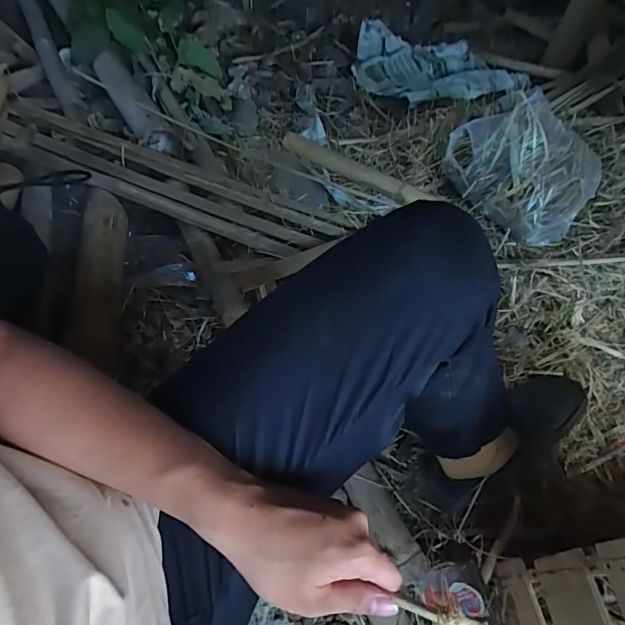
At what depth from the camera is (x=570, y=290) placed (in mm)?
852

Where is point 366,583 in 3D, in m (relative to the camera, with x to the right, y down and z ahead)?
(0.037, 0.188, 0.310)

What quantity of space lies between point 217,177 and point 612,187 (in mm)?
888

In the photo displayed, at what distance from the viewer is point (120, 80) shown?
1016mm

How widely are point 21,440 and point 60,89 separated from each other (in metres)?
0.930

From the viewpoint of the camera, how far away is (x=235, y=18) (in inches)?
55.65

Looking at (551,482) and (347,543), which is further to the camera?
(551,482)

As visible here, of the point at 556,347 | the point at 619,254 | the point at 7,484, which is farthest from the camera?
the point at 619,254

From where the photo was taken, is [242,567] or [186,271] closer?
[242,567]

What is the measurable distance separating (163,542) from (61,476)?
9.3cm

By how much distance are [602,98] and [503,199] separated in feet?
2.339

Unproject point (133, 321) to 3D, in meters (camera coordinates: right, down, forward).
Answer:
(-0.307, 0.016, 0.765)

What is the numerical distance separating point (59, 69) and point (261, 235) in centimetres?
64.4

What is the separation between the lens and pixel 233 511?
30.1cm

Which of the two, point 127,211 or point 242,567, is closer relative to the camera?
point 242,567

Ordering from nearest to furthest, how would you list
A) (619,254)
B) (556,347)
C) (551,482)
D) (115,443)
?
(115,443)
(551,482)
(556,347)
(619,254)

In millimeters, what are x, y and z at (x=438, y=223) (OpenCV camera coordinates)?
(97, -68, 343)

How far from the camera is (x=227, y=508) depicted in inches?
11.86

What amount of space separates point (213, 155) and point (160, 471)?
828 mm

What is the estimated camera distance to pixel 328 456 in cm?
35.7

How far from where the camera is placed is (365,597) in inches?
12.12

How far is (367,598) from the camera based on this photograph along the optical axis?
0.308 meters

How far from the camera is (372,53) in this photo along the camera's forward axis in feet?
4.310
